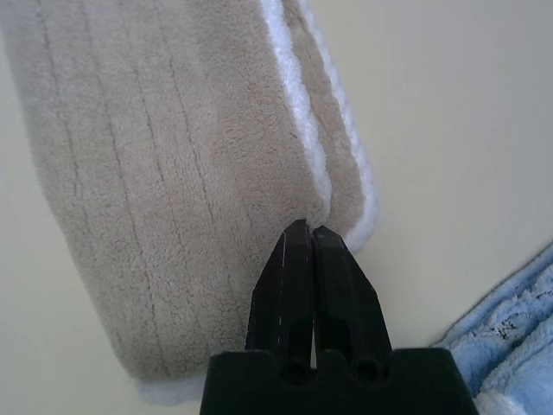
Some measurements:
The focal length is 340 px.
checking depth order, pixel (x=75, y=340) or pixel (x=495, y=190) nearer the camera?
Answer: Closer: pixel (x=75, y=340)
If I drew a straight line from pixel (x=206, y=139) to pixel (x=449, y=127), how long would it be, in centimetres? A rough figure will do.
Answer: The distance is about 14cm.
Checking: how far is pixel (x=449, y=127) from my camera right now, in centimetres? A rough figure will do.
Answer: Looks like 19cm.
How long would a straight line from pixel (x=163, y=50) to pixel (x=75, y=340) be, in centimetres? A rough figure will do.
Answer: Close to 12cm.
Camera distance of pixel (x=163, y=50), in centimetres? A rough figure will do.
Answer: It's roughly 14cm from the lens.
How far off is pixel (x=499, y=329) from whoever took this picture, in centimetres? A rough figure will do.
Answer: I'd say 14cm.
